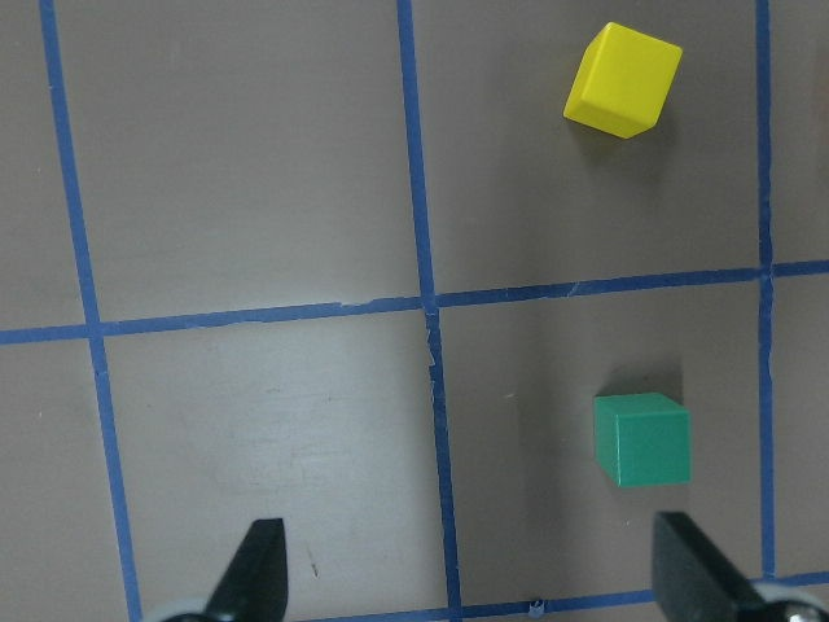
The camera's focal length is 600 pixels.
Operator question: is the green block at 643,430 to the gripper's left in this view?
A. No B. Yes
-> A.
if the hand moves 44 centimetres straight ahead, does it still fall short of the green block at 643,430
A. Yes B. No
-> B.
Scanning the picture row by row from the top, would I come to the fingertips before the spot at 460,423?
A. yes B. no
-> B.
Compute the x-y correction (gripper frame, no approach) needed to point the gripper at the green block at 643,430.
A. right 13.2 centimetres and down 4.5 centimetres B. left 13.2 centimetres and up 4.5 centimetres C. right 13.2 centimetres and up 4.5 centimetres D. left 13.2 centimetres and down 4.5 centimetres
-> A.
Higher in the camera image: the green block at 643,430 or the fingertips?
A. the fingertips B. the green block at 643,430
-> B.
